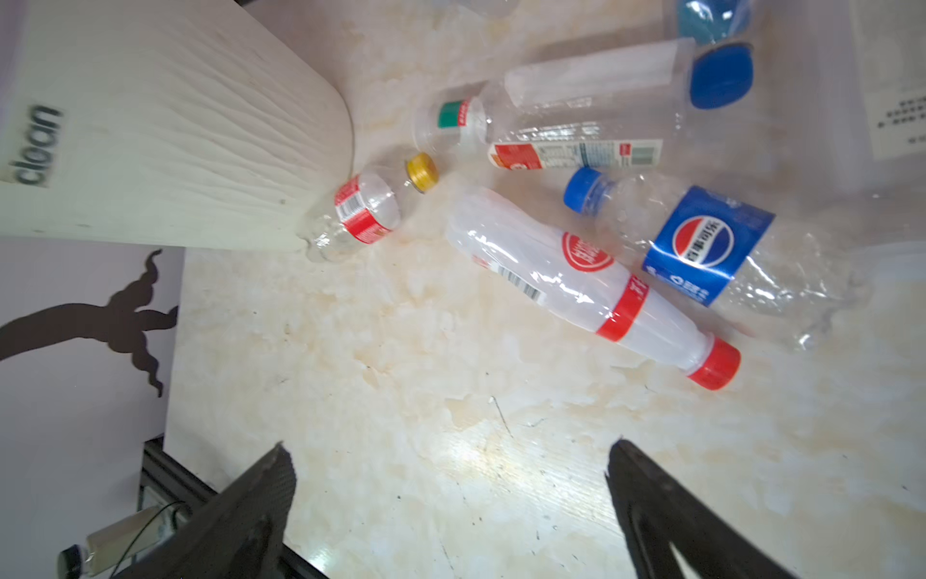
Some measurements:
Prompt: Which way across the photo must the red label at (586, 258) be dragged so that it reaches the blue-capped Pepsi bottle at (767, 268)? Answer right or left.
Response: Right

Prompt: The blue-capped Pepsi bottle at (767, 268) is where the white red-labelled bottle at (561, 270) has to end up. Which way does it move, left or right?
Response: Right

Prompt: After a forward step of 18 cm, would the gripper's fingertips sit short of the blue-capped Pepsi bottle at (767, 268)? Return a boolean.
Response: False

